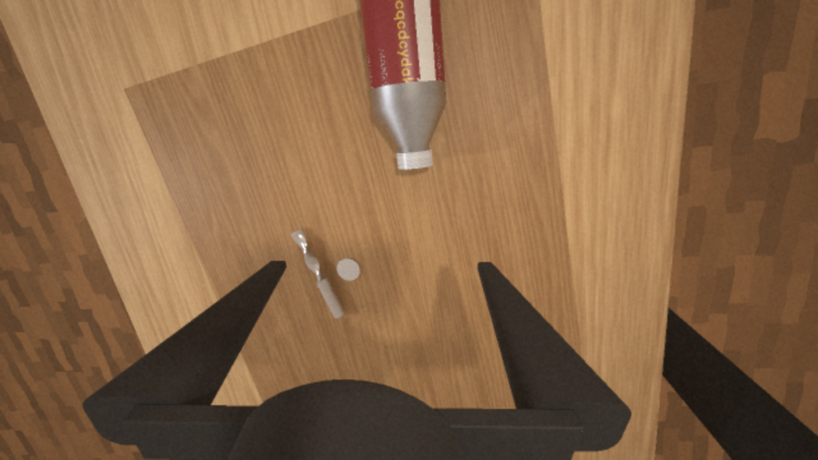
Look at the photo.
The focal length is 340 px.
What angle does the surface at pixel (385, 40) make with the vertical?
71 deg
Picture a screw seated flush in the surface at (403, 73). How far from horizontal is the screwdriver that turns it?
88 deg
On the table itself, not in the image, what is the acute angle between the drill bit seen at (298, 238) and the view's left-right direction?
67 deg
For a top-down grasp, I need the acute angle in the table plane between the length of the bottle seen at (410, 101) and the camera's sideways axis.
84 deg
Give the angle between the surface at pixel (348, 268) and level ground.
0 deg
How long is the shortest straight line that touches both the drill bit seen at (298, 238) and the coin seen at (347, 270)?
13 mm
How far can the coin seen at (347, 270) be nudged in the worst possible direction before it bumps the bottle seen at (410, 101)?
117 mm
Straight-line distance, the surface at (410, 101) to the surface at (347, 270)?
191 mm
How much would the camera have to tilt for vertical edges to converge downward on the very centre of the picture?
19 deg
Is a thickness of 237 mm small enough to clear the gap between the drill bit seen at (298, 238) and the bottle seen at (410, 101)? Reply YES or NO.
NO
